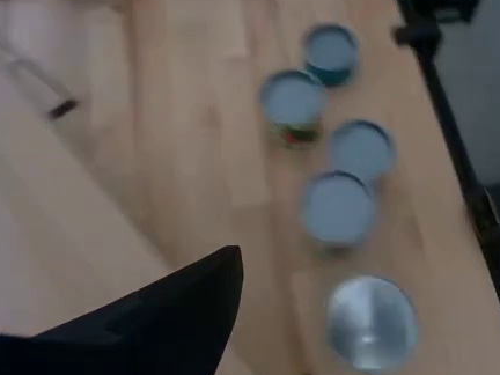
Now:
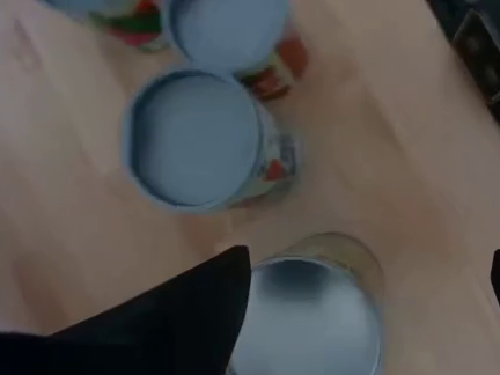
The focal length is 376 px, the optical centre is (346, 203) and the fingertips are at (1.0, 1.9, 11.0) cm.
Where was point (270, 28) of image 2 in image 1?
[382, 163]
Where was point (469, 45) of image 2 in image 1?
[478, 207]
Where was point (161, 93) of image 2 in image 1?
[325, 179]
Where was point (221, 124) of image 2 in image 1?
[351, 205]
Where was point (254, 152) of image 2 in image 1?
[365, 225]
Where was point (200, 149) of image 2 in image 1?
[336, 214]
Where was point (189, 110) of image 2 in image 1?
[337, 192]
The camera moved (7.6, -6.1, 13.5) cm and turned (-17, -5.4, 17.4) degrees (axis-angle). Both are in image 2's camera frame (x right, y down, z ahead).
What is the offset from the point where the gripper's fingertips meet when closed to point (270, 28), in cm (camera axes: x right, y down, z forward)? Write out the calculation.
Match in image 1: (382, 163)
Lens distortion: small
Without the rotation = (382, 163) rotated by (17, 5.4, -17.4) degrees = (389, 27)
Disparity in x = 389 - 270 = 119 px
Pixels from centre = 389 - 346 = 43 px
Depth = (focal length * move right - pixels from centre * move ahead) / disparity = (376 * 7.6 - 43 * 13.5) / 119 = (2857.6 - 580.5) / 119 = 2277.1 / 119 = 19.1 cm
Right of the camera = (x - centre x) * depth / focal length = (270 - 346) * 19.1 / 376 = -3.9 cm
Down from the camera = (y - centre y) * depth / focal length = (28 - 203) * 19.1 / 376 = -8.9 cm
From the fingertips = (right, down, depth) - fingertips = (-3.9, -8.9, 19.1) - (1.0, 1.9, 11.0) = (-4.9, -10.8, 8.1) cm
Between the fingers? no
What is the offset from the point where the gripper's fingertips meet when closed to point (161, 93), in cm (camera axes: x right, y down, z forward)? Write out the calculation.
Match in image 1: (325, 179)
Lens distortion: small
Without the rotation = (325, 179) rotated by (17, 5.4, -17.4) degrees = (336, 66)
Disparity in x = 336 - 161 = 175 px
Pixels from centre = 336 - 346 = -10 px
Depth = (focal length * move right - pixels from centre * move ahead) / disparity = (376 * 7.6 - (-10) * 13.5) / 175 = (2857.6 - (-135)) / 175 = 2992.6 / 175 = 17.1 cm
Right of the camera = (x - centre x) * depth / focal length = (161 - 346) * 17.1 / 376 = -8.4 cm
Down from the camera = (y - centre y) * depth / focal length = (93 - 203) * 17.1 / 376 = -5.0 cm
From the fingertips = (right, down, depth) - fingertips = (-8.4, -5.0, 17.1) - (1.0, 1.9, 11.0) = (-9.4, -6.9, 6.1) cm
Between the fingers? no
